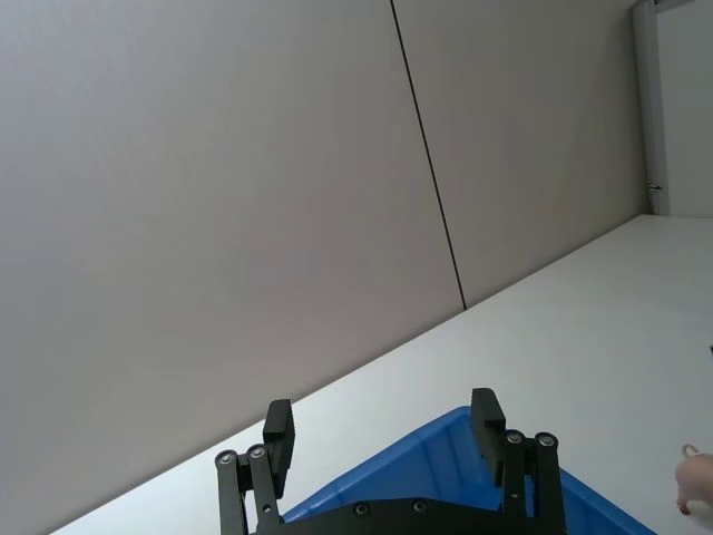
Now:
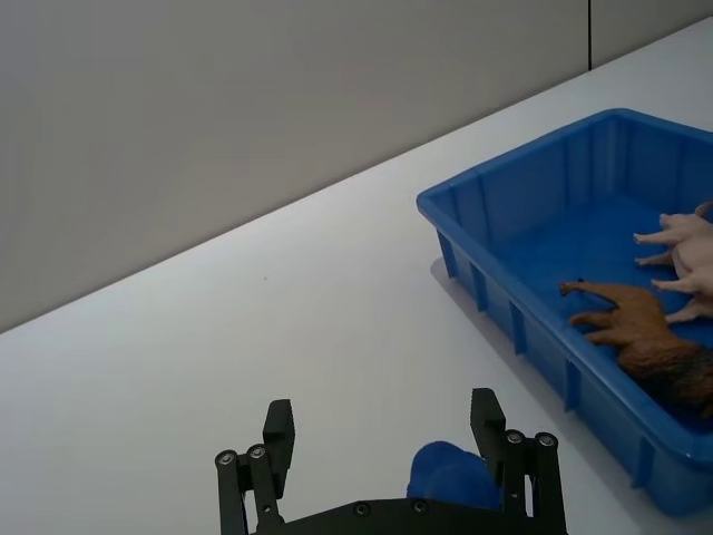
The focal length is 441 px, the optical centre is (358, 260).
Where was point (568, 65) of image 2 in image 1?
[445, 305]
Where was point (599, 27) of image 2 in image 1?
[465, 273]
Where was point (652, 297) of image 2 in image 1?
out of view
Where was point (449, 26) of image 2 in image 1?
[328, 287]
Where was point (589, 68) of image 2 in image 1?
[464, 307]
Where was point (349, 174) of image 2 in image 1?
[236, 433]
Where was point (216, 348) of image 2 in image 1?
out of view
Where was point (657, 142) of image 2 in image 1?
hidden
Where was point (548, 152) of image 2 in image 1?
[409, 458]
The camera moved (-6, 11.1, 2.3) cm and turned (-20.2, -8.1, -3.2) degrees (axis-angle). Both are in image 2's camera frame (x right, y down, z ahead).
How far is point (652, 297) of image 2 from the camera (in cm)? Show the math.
In image 1: out of view, so can't triangulate
Depth ≈ 24.0 cm
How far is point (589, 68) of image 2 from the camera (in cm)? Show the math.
In image 1: (464, 307)
Lens distortion: small
With the camera's turn undone = (464, 307) rotated by (20.2, 8.1, 3.2) degrees = (538, 156)
Shift in y = 156 − 68 = 88 px
Pixels from centre = 156 − 260 = -104 px
Depth = (focal length × move down − pixels from centre × move ahead) / shift = (441 × 11.1 − (-104) × 2.3) / 88 = (4895.1 − (-239.2)) / 88 = 5134.3 / 88 = 58.3 cm
